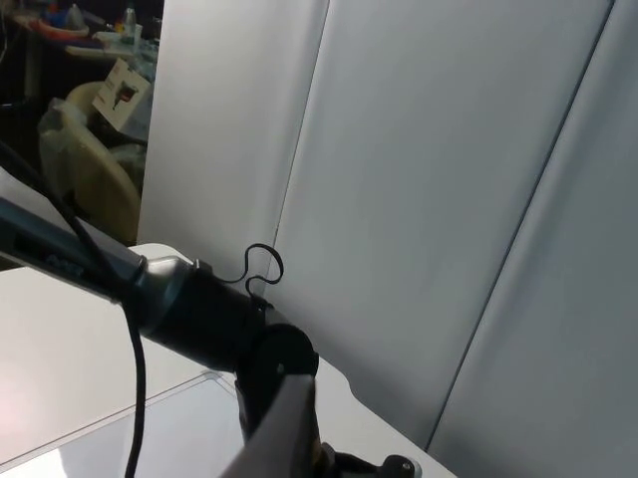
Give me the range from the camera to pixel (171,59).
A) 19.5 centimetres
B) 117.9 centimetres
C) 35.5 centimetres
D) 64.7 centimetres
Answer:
B)
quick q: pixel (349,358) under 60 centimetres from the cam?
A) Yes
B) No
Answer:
B)
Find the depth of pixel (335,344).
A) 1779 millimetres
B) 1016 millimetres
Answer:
B)
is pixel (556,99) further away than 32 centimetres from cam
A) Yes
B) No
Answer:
A)
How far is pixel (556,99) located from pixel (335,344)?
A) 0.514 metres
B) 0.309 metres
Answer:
A)
